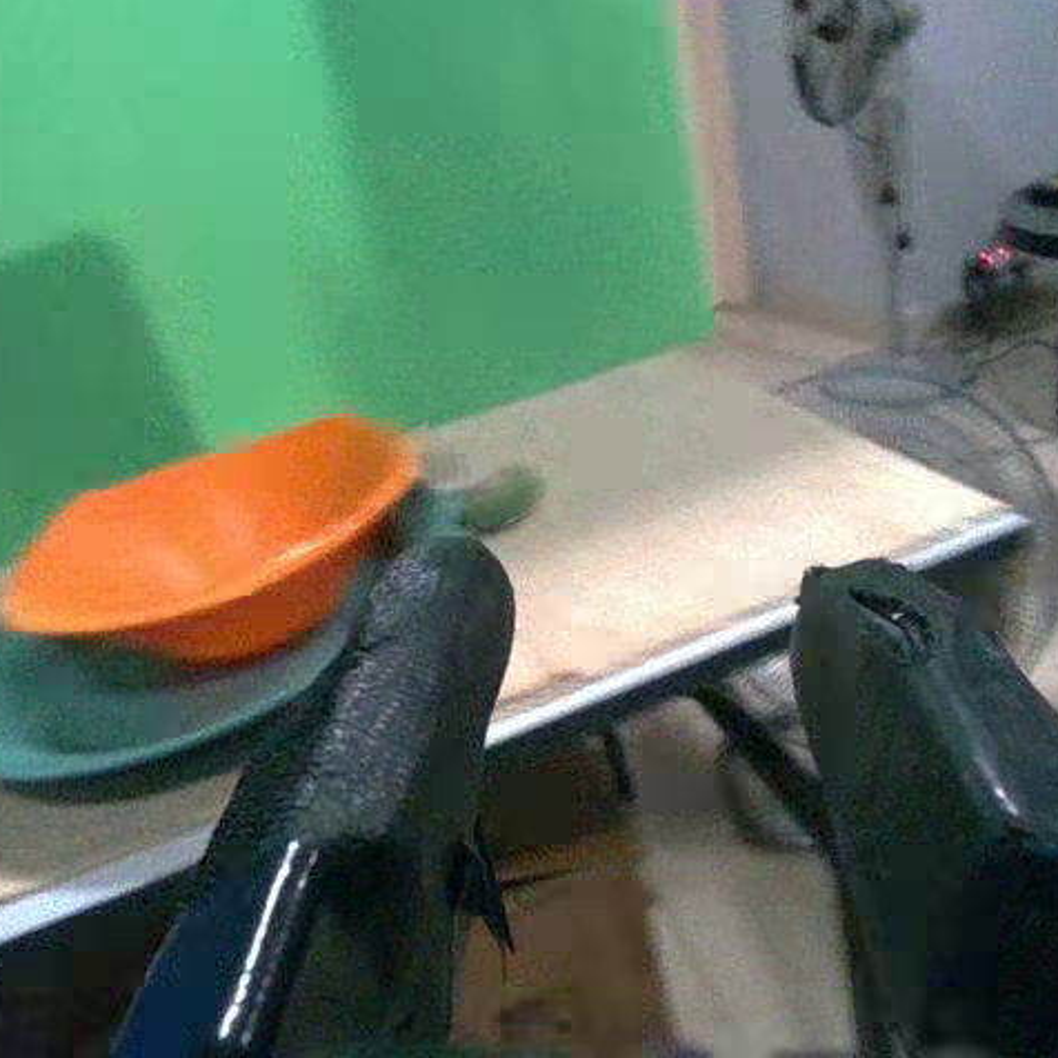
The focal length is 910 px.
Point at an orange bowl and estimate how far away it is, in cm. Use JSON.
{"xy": [218, 556], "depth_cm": 47.7}
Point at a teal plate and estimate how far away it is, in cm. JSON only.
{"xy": [30, 707], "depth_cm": 38.2}
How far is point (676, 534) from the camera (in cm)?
44.2
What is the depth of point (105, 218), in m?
0.530
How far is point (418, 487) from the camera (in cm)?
44.6
